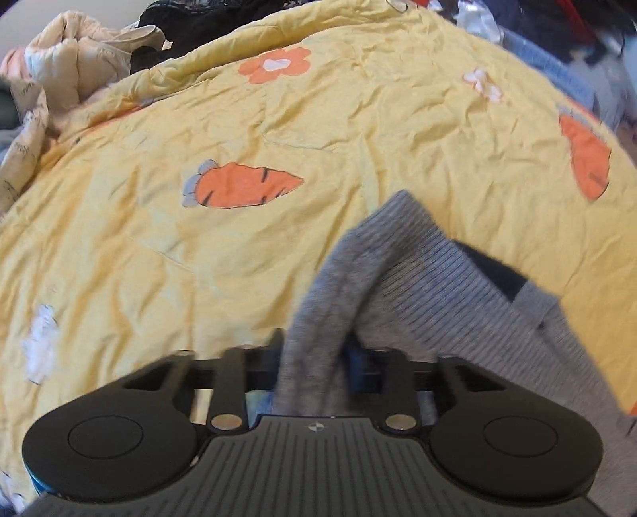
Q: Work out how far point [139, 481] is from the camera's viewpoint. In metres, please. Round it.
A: about 0.04 metres
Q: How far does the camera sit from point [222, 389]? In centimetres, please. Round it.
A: about 7 centimetres
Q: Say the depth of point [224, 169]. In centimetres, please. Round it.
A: about 23 centimetres
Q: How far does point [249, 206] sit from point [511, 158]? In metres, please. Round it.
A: about 0.25 metres
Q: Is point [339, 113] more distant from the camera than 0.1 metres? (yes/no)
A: yes
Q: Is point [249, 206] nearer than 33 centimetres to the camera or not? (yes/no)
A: yes
